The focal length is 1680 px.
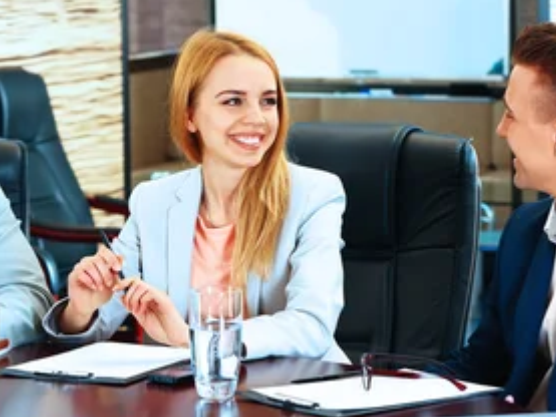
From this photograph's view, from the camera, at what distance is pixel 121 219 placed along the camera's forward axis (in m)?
6.79

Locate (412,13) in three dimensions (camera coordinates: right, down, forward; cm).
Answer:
(49, -72, 623)

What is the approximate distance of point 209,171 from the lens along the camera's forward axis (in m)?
3.38

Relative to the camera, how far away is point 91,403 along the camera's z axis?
8.32 feet

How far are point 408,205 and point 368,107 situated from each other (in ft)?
9.48

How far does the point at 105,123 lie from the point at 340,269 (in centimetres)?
356

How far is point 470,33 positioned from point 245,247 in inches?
120

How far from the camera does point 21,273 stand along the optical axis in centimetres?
325

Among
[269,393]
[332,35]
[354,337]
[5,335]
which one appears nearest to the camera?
[269,393]

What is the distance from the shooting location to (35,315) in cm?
312

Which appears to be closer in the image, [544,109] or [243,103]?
[544,109]

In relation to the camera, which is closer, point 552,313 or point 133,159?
point 552,313

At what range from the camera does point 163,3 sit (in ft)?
24.4

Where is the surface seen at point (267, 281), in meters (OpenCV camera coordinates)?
(-0.02, 0.14, 3.22)

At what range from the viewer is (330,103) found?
6479mm

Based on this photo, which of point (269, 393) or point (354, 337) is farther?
point (354, 337)

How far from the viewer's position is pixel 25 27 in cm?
618

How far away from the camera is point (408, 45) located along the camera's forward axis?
6250 mm

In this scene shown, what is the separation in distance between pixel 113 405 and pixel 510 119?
846 mm

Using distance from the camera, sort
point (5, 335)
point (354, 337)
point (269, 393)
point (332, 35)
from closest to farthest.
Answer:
1. point (269, 393)
2. point (5, 335)
3. point (354, 337)
4. point (332, 35)

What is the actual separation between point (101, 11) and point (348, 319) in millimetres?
3274

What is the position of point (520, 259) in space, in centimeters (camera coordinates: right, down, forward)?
(42, 9, 294)

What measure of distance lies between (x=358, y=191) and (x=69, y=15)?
3098 mm
